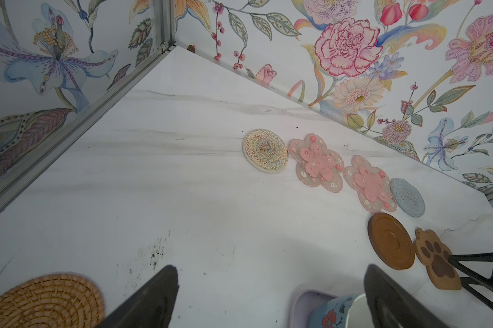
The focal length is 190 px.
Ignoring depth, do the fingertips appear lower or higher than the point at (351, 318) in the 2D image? Higher.
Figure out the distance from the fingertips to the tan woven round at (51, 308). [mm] Approx. 258 mm.
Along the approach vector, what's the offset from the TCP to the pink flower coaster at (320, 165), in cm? Approx. 34.6 cm.
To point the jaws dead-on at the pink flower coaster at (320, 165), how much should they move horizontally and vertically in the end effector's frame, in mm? 122 mm right and 113 mm down.
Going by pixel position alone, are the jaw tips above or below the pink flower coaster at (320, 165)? Below.
